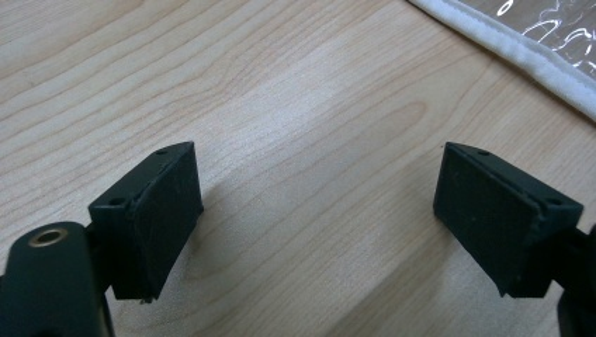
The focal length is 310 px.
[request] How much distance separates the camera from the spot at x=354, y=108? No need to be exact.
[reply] The spot at x=354, y=108 sits about 12cm away.
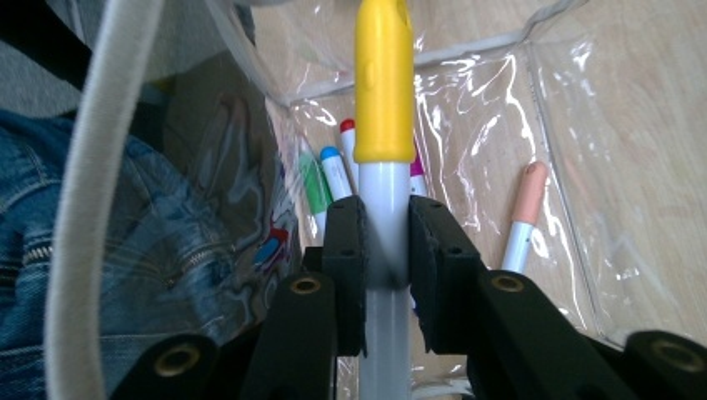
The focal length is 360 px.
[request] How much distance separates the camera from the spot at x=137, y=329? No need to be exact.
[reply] The spot at x=137, y=329 sits about 25cm away.
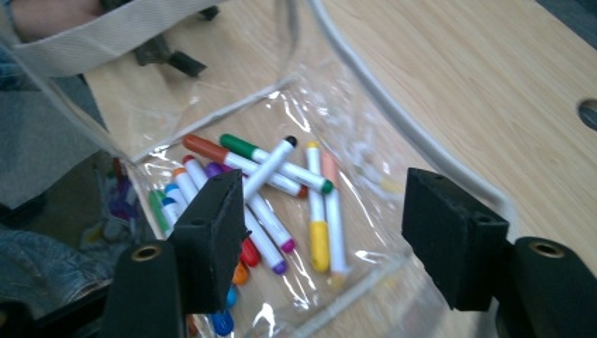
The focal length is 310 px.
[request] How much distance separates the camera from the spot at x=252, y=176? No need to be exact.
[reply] The spot at x=252, y=176 sits about 31cm away.
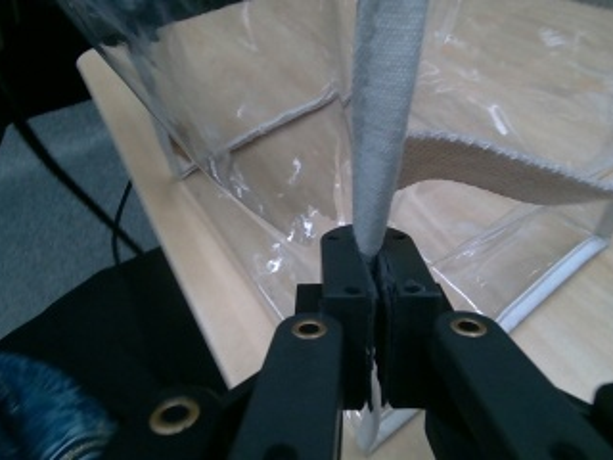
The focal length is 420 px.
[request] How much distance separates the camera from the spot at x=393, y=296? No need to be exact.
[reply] The spot at x=393, y=296 sits about 8cm away.
